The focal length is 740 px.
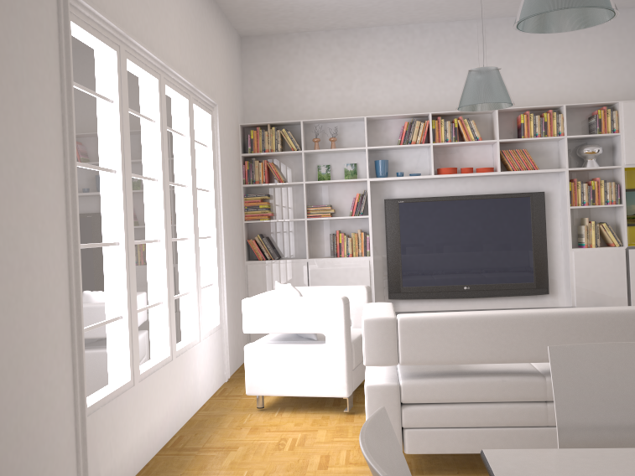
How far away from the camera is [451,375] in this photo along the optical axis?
13.2ft

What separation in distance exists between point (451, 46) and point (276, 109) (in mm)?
2009

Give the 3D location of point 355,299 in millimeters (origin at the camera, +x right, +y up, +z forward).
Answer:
(311, -510, 6190)

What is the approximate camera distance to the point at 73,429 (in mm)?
3323

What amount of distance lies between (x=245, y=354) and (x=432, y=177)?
10.5 ft

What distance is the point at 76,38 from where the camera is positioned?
3.66 metres

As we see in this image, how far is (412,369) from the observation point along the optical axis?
4.21m

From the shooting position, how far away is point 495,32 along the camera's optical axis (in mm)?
8003

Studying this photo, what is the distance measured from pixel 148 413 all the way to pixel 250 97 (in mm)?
4610

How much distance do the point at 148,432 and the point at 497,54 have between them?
5591 mm

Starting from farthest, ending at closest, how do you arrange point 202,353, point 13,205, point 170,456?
point 202,353 → point 170,456 → point 13,205

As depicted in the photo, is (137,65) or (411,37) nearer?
(137,65)

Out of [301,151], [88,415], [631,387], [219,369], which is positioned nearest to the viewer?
[631,387]

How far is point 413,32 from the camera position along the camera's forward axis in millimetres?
8064

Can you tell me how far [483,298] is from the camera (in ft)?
26.2

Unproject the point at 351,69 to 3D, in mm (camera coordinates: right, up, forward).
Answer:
(374, 1839, 8122)

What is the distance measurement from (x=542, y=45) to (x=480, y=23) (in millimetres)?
696

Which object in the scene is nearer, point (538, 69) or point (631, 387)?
point (631, 387)

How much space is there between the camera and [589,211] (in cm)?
787

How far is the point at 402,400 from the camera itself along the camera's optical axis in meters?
3.96

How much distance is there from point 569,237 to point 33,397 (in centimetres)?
598

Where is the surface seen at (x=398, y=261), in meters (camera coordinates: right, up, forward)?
(0.85, -0.25, 7.95)

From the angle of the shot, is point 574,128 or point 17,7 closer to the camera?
point 17,7
